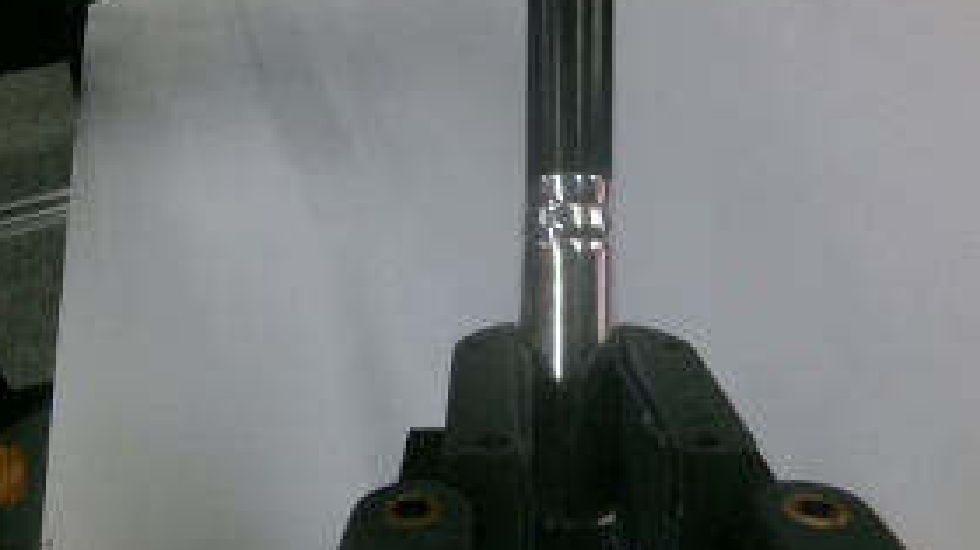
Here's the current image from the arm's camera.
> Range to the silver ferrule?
Roughly 8.6 centimeters.
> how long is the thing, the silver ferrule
Roughly 2.3 centimeters.
